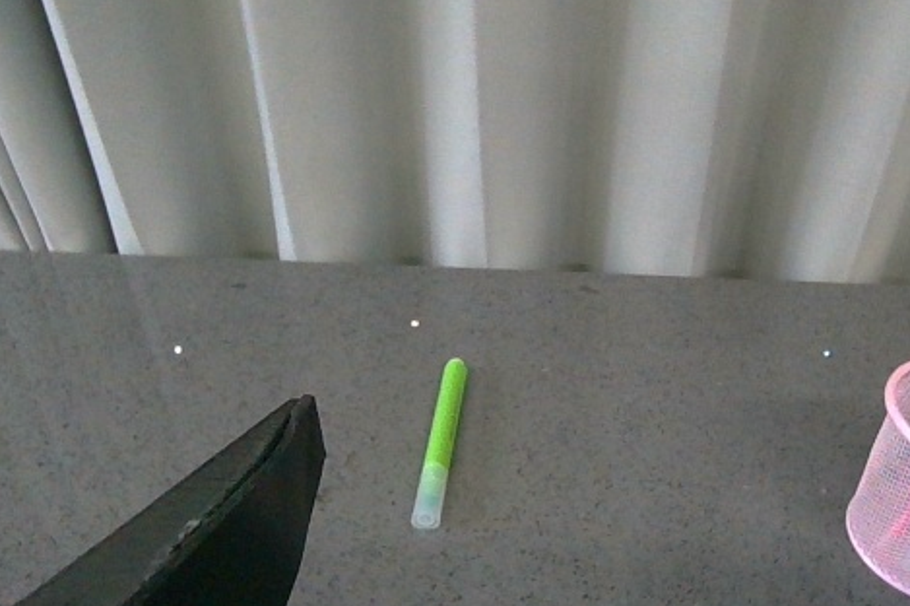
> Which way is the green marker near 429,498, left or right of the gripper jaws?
Left.
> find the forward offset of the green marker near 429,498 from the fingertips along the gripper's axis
9.2 inches.
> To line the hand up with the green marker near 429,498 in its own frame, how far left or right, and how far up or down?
Left: 3.2 inches and down: 10.2 inches.
